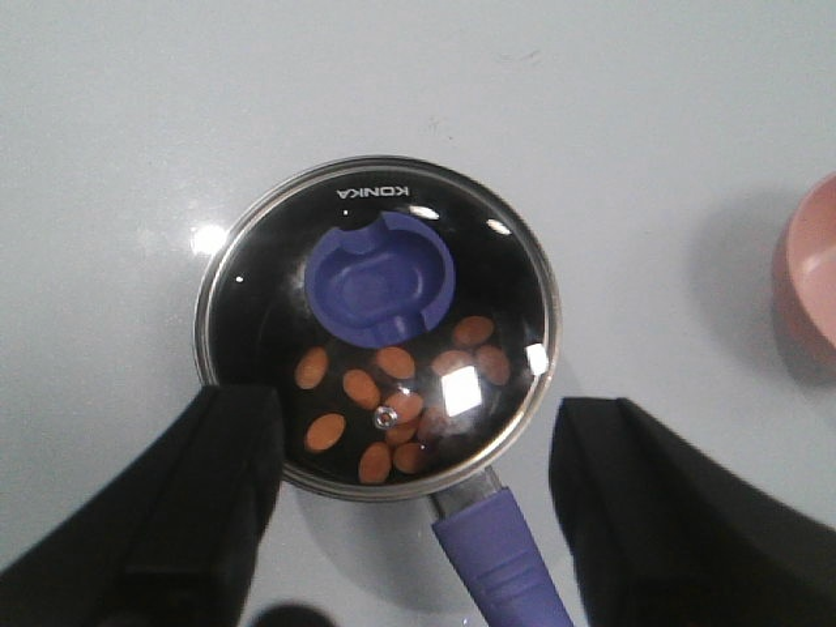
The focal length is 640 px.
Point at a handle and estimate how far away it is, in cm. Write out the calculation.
Pixel: (503, 562)
Endpoints: (461, 580), (536, 545)
Size in pixels = √((536 - 461)² + (580 - 545)²) = 83 px
True size ≈ 3.5 cm
Distance = focal length · true size / size in pixels = 640 · 3.5 / 83 = 27.0 cm
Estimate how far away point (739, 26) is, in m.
0.49
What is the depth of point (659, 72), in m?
0.47
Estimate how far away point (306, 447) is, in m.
0.28
